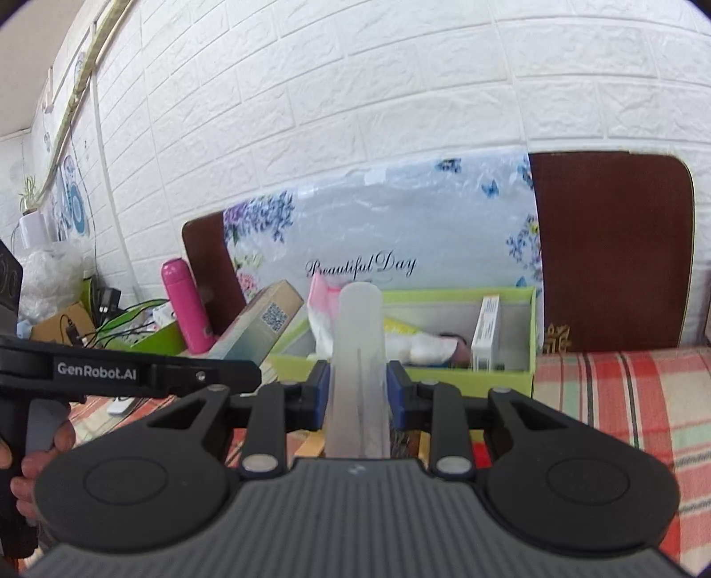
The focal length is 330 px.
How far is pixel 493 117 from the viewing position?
12.67 inches

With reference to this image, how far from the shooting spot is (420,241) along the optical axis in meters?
0.399

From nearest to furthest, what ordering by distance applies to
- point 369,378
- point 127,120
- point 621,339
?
point 369,378 → point 621,339 → point 127,120

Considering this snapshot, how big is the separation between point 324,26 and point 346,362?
1.486 feet

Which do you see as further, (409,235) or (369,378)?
(409,235)

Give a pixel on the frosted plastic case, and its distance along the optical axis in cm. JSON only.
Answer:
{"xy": [357, 355], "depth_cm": 13.7}

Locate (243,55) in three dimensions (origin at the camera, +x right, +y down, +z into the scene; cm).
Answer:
(-18.5, -38.1, 42.1)

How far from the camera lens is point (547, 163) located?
29.8 centimetres

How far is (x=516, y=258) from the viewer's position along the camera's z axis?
0.351 metres

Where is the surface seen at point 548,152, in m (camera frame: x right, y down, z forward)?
(0.209, -0.147, 0.294)

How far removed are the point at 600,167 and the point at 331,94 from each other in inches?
13.79

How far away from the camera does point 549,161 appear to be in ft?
0.970

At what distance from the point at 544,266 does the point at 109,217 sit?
1133 millimetres

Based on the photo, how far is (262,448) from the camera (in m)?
0.061

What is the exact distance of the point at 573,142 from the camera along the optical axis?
28.9 cm

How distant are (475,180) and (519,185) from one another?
0.165 feet

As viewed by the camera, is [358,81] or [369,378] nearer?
[369,378]

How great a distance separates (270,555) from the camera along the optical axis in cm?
3.4
